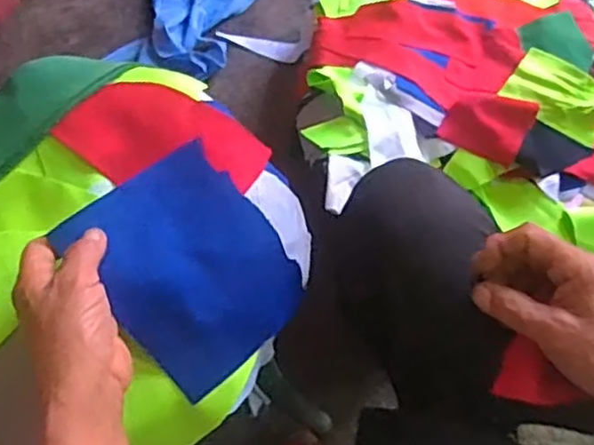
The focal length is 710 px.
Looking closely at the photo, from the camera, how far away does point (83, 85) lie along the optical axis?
54.3cm

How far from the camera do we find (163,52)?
0.98 m

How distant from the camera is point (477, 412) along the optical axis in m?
0.46

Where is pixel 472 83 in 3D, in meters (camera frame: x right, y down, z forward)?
(0.218, -0.175, 0.867)

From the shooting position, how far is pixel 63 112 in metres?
0.54

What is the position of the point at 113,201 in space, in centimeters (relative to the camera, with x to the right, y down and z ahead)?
(-12.4, -1.7, 47.8)

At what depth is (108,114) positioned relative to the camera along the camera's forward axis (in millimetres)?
527

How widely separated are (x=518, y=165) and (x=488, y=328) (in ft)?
1.47

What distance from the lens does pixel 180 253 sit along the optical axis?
48.8cm

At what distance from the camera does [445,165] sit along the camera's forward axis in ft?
2.84

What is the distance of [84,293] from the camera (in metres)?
0.42

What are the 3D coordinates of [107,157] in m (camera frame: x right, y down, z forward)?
(-0.140, -0.050, 0.521)

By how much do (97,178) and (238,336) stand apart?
155mm

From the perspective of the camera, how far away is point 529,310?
1.426 feet
